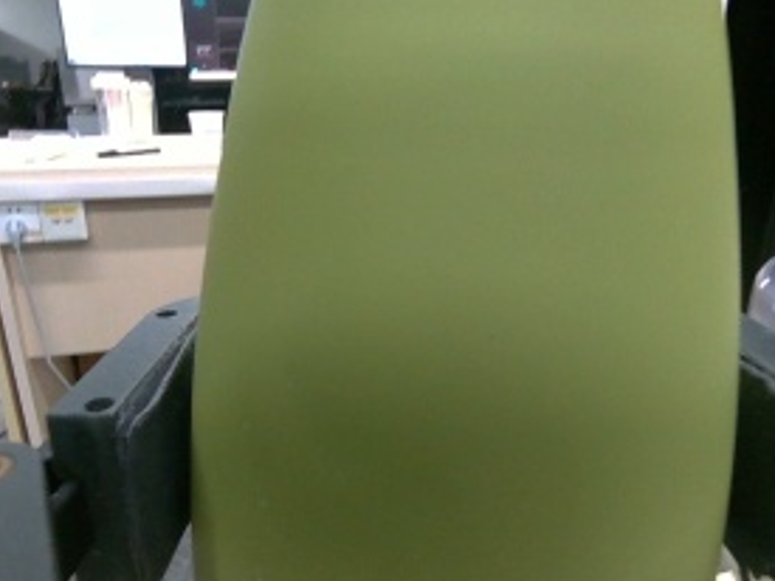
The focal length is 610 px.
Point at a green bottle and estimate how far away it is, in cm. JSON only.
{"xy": [466, 379], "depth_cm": 6.1}
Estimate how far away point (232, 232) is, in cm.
6.5
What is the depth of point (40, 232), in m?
1.24
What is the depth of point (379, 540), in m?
0.06
